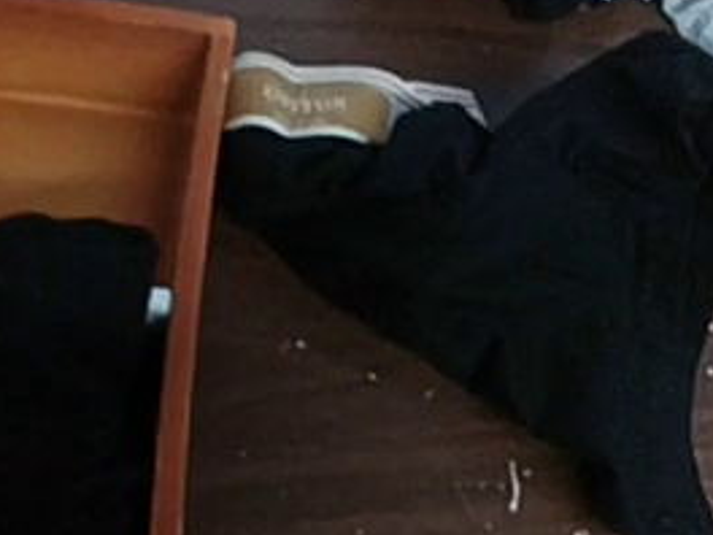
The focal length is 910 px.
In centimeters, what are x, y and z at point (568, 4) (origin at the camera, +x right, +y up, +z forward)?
(8.3, 10.7, 34.7)

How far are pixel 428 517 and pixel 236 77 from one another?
0.487ft

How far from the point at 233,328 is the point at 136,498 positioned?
0.271ft

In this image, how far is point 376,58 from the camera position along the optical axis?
33.3cm

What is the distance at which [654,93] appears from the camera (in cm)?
26.1

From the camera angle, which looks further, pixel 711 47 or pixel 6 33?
pixel 711 47

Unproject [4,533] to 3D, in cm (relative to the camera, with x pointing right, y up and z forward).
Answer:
(-7.8, -5.6, 18.3)

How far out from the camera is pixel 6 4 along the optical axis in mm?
247

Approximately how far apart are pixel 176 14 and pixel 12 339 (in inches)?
4.53

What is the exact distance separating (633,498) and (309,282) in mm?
121

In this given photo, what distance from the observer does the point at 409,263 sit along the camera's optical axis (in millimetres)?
265

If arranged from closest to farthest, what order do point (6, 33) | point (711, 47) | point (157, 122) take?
point (6, 33), point (157, 122), point (711, 47)

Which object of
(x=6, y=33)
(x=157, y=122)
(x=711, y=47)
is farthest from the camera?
(x=711, y=47)

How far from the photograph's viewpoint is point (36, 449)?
191 millimetres

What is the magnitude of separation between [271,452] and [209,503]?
0.080 ft

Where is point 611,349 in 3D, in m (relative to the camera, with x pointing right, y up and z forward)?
(0.080, -0.025, 0.277)

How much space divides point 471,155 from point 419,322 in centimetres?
5.2

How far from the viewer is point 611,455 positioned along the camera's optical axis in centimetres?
26.0

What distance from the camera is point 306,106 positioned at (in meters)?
0.282

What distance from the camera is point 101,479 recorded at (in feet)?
0.651

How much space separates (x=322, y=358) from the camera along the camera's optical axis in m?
0.280

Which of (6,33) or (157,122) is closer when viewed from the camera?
(6,33)
